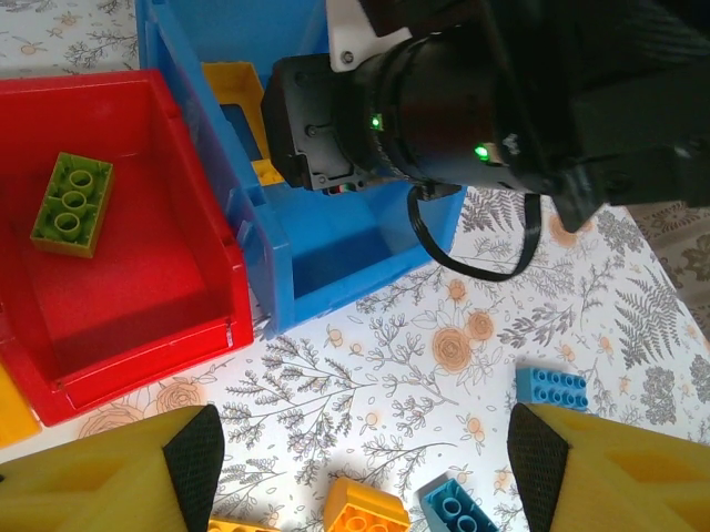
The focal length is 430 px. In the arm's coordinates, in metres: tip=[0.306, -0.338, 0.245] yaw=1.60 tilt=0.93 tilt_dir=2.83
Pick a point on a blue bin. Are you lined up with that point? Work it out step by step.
Blue bin: at (355, 255)
Where the gripper would land if lowered straight down: (227, 443)
Offset right in the image: about 0.089 m
Offset up in the image: about 0.148 m
Image right, in the arm's axes = (cos(yaw), sin(yaw)) = (cos(1.60), sin(1.60)) = (-0.029, 1.000)
Image up, in the arm's axes = (-sin(yaw), cos(yaw)) = (-1.000, -0.029)
Move = offset right * image right + offset up * image up = 0.089 * (-0.029, 1.000) + 0.148 * (-1.000, -0.029) = (-0.151, 0.085) m
Goal = tip + move = (0.306, -0.338) + (-0.151, 0.085) = (0.155, -0.253) m
Length of the move = sqrt((-0.151)^2 + 0.085^2) = 0.173 m
Lined up (within 0.02 m)? 0.173 >= 0.02, so no
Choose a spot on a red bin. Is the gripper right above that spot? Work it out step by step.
Red bin: at (134, 300)
Where the gripper would land if lowered straight down: (227, 443)
Offset right in the image: about -0.070 m
Offset up in the image: about 0.089 m
Image right, in the arm's axes = (cos(yaw), sin(yaw)) = (cos(1.60), sin(1.60)) = (-0.029, 1.000)
Image up, in the arm's axes = (-sin(yaw), cos(yaw)) = (-1.000, -0.029)
Move = offset right * image right + offset up * image up = -0.070 * (-0.029, 1.000) + 0.089 * (-1.000, -0.029) = (-0.087, -0.073) m
Goal = tip + move = (0.306, -0.338) + (-0.087, -0.073) = (0.219, -0.411) m
Length of the move = sqrt((-0.087)^2 + (-0.073)^2) = 0.114 m
Lined up (within 0.02 m)? 0.114 >= 0.02, so no
